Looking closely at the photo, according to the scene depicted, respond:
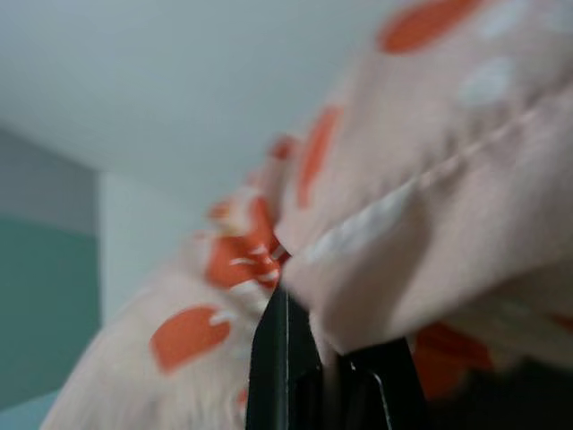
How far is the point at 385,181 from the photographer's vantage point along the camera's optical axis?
0.218ft

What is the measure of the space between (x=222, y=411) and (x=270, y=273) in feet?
0.13

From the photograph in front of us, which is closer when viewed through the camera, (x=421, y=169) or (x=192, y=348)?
(x=421, y=169)

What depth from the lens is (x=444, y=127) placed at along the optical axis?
66 mm

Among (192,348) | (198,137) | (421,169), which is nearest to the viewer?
(421,169)

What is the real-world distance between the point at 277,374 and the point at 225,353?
0.130 feet

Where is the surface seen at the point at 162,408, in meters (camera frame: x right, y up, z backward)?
(-0.037, -0.059, -0.108)

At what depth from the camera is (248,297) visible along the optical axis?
116 millimetres

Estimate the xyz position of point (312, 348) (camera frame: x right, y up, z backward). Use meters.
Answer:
(0.005, -0.028, -0.072)

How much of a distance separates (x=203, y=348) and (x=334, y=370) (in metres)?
0.05

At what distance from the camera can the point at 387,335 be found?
0.07 m

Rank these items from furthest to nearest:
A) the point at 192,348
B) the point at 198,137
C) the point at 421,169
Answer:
1. the point at 198,137
2. the point at 192,348
3. the point at 421,169

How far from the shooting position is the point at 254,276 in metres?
0.12

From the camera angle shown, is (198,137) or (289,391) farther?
(198,137)

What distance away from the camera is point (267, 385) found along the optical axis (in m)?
0.07

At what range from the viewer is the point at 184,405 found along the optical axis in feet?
0.34

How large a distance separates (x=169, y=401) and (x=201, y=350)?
1.8 centimetres

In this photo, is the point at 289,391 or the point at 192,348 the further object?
the point at 192,348

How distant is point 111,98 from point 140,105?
0.07 m

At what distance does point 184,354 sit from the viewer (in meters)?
0.11

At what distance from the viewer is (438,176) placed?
63 mm

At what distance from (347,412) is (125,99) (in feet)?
2.98

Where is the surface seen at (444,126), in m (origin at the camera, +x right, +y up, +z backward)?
(0.029, 0.015, -0.066)
